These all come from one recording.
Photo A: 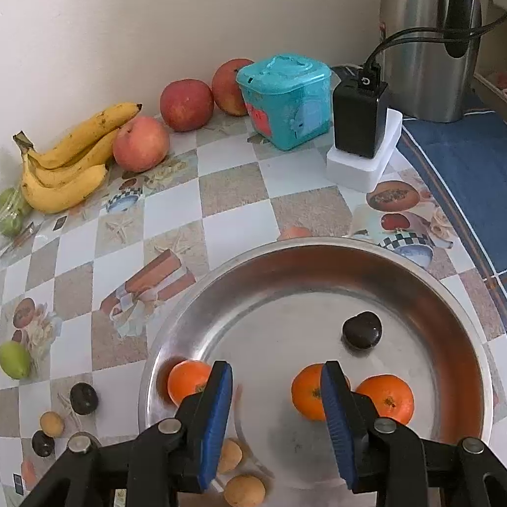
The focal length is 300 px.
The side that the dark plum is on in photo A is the right.
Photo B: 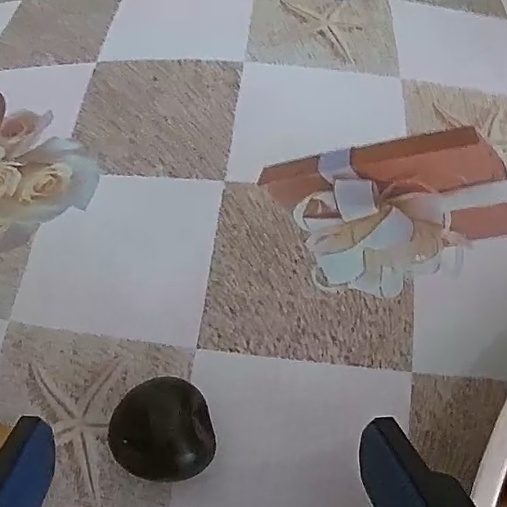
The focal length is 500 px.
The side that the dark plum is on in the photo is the left.
